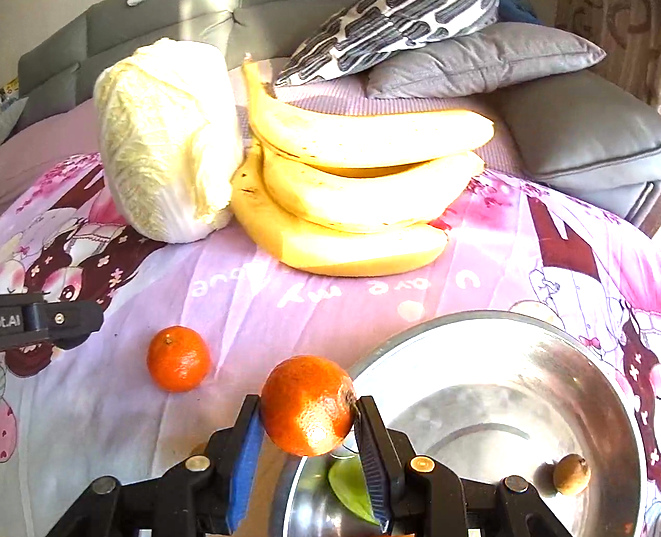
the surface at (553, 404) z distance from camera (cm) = 16.1
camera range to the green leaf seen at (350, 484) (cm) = 12.2
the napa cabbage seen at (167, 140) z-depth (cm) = 16.4
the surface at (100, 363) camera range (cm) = 18.2
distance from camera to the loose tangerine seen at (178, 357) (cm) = 15.9
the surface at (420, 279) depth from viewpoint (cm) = 23.4
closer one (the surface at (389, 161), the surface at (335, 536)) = surface at (335, 536)
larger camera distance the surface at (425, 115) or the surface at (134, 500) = surface at (425, 115)
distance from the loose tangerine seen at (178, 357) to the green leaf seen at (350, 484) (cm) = 11.4
